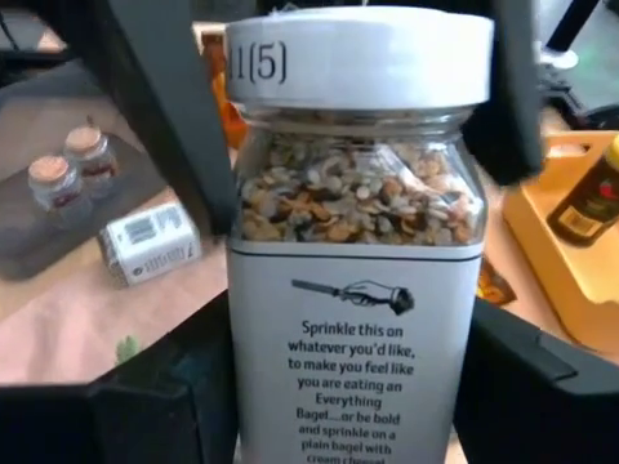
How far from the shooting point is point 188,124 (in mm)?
60

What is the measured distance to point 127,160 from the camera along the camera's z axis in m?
0.428

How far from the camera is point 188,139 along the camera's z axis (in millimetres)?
61

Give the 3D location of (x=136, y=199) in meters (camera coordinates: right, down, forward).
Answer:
(-0.171, -0.032, 0.403)

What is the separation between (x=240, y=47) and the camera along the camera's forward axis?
6.4 centimetres

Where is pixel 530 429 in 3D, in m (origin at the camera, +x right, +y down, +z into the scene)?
(0.034, 0.030, 0.065)

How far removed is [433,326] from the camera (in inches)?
2.85

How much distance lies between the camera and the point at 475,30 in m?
0.063

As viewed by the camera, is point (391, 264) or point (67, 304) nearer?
point (391, 264)

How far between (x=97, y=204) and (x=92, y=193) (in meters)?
0.012

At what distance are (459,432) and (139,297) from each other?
308 millimetres

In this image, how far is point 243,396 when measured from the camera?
7.9 cm

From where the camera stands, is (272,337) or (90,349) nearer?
(272,337)

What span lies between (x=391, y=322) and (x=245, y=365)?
0.091 feet

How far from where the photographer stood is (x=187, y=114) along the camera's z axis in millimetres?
60

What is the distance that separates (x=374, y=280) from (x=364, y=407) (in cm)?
2.6

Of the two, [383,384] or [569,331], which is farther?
[569,331]

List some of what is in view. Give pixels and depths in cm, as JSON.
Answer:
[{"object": "white-capped seasoning jar", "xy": [357, 245], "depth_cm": 6.8}]
